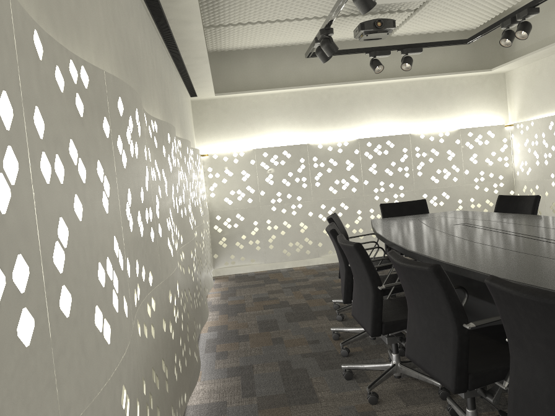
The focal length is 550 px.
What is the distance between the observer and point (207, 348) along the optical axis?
365 centimetres

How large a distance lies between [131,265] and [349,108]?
5.20 meters

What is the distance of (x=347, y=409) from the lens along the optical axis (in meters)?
2.54

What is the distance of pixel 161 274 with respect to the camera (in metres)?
2.01

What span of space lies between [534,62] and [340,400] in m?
4.74

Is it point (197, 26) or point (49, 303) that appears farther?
point (197, 26)

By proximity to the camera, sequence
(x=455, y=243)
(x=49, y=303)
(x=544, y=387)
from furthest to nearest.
(x=455, y=243) > (x=544, y=387) > (x=49, y=303)

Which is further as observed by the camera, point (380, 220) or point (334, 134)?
point (334, 134)

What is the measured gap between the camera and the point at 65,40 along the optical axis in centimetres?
126

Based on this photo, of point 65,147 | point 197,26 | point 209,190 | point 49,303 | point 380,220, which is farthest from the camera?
point 209,190

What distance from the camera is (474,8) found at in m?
5.26

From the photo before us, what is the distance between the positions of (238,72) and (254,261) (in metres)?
2.17

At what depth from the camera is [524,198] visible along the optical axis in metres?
4.22

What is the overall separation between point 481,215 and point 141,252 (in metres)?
2.98

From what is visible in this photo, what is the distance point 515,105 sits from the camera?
636cm

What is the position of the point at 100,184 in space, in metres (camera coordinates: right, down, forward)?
(-0.39, -0.05, 1.21)

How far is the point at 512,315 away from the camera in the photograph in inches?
60.5

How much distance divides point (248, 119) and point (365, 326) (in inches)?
158

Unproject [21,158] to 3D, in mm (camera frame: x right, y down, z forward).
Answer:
(-354, -69, 753)

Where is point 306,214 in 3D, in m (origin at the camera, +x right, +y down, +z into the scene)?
(0.33, 0.07, 6.25)

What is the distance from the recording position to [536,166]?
592 centimetres

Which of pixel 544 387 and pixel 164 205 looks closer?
pixel 544 387

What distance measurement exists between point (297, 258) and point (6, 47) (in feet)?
18.4
